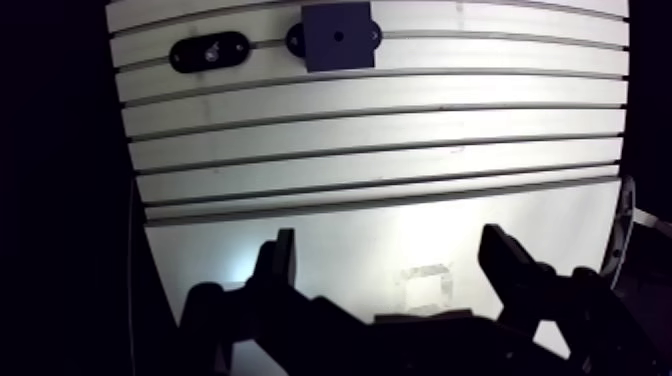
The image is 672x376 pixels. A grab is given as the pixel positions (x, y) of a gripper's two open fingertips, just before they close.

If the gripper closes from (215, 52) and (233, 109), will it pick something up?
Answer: No

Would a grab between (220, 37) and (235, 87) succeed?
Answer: No

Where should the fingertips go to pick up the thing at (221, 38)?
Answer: [[204, 21], [212, 84]]

